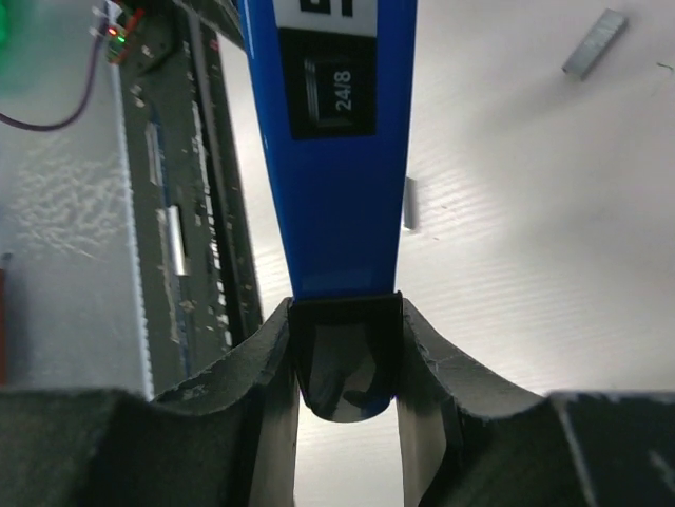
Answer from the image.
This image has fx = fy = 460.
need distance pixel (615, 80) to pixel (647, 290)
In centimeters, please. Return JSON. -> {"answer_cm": 11.5}
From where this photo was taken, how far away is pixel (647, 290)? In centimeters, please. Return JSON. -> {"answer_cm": 22.7}
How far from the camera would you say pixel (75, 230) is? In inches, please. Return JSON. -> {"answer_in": 22.0}
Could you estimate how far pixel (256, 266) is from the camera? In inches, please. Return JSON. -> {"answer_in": 15.3}
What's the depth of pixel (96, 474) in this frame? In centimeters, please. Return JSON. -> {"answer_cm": 3.2}
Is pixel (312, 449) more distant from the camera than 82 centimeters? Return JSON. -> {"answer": false}
